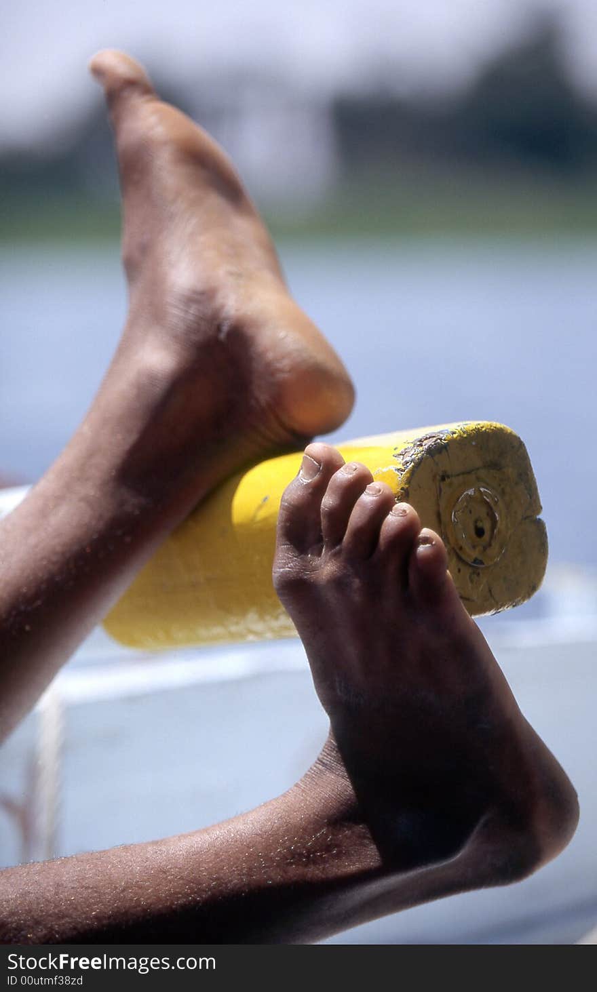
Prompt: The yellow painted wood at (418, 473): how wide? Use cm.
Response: It measures about 9 cm.

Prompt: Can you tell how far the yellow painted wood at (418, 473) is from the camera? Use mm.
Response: It's roughly 680 mm from the lens.

